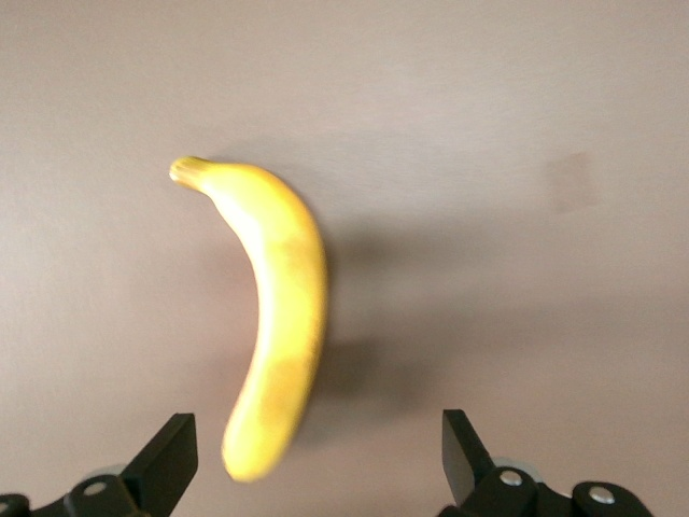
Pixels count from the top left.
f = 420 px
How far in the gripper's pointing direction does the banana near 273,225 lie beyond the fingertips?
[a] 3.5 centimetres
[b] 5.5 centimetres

[b]

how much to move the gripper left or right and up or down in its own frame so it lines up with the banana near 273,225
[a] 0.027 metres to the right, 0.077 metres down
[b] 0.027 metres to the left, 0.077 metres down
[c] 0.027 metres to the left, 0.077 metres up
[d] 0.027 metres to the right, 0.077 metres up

[c]

